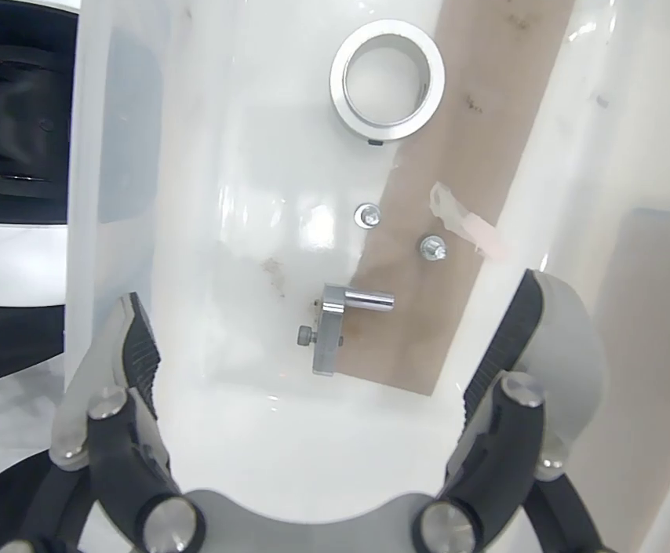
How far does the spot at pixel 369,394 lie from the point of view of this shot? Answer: Looks like 21.3 cm.
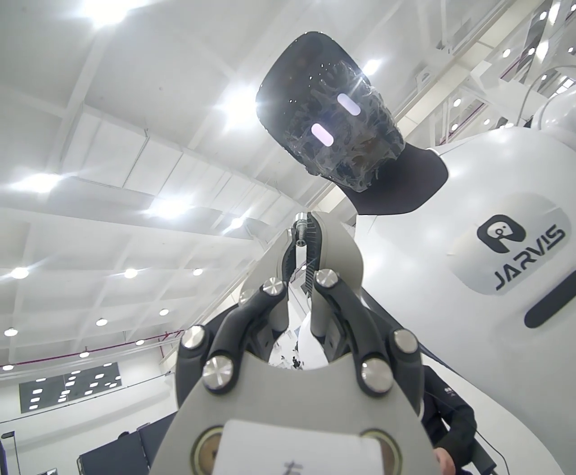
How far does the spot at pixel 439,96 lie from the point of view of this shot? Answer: Looks like 450.4 cm.
